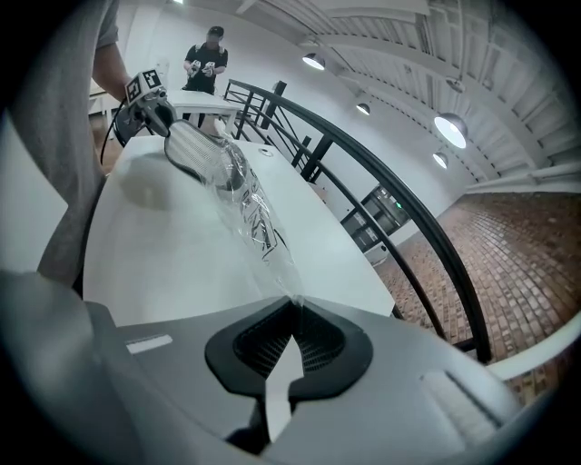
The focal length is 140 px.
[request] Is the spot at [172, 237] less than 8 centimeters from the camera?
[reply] No.
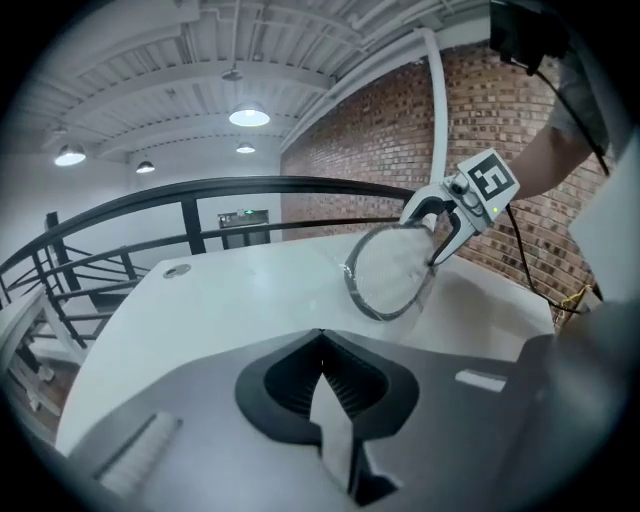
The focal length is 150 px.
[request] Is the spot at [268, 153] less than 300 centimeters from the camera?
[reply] No.
